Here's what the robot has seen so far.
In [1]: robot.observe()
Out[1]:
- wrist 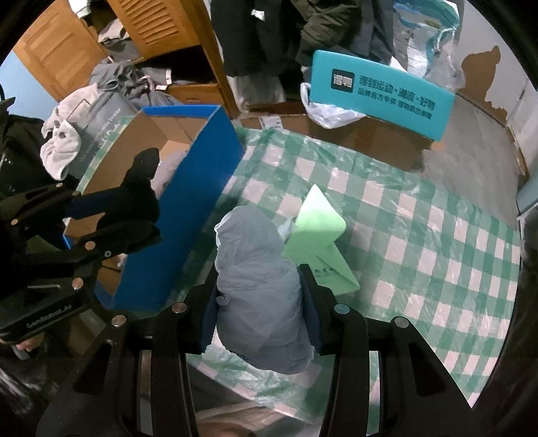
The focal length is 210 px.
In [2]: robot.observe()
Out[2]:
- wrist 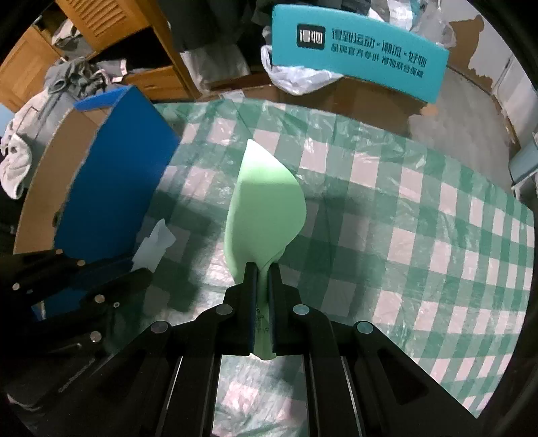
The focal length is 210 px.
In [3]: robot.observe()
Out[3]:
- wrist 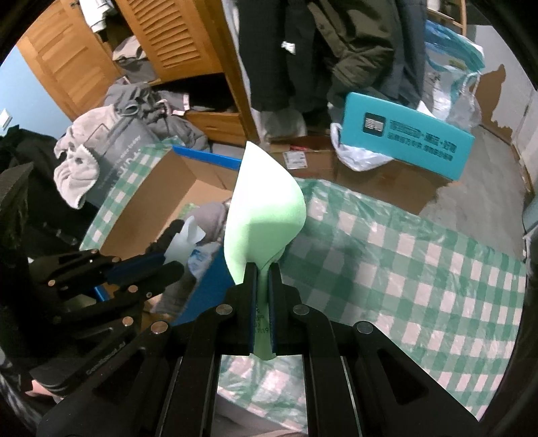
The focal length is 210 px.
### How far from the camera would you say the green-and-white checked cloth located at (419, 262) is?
about 26.4 centimetres

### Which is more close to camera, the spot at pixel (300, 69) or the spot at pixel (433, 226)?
the spot at pixel (433, 226)

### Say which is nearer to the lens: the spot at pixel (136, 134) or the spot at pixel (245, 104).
the spot at pixel (136, 134)

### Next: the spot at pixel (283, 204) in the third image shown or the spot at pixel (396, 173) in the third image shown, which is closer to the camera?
the spot at pixel (283, 204) in the third image shown

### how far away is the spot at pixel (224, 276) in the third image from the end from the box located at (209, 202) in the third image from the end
about 22.9 centimetres

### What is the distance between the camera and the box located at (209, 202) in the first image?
about 30.8 centimetres

